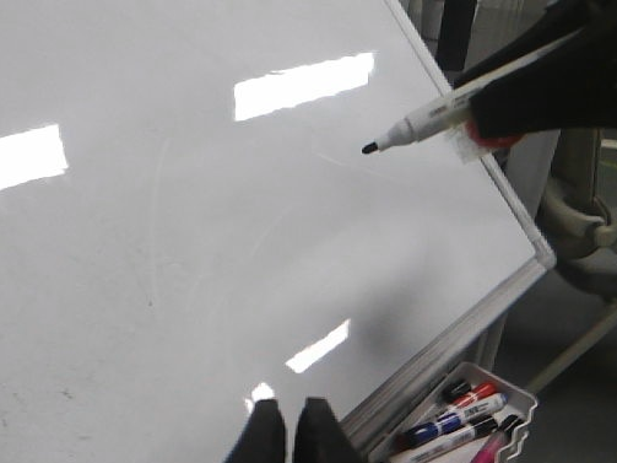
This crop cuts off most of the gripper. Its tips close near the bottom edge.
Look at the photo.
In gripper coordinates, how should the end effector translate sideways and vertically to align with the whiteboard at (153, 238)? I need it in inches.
Left: 3 inches, down: 1 inch
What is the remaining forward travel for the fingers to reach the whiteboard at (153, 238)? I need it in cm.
20 centimetres
